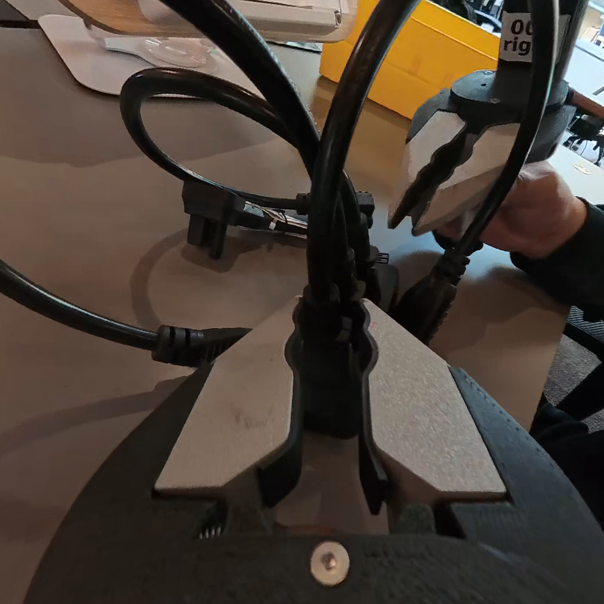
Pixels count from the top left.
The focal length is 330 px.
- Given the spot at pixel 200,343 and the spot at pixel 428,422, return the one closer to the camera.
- Should be the spot at pixel 428,422.
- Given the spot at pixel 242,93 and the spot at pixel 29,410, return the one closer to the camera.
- Should be the spot at pixel 242,93.
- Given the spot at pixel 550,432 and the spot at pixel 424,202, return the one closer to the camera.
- Should be the spot at pixel 424,202.
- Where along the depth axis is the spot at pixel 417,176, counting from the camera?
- Looks like 191 mm.
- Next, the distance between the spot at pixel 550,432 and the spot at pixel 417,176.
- It comes to 346 mm.
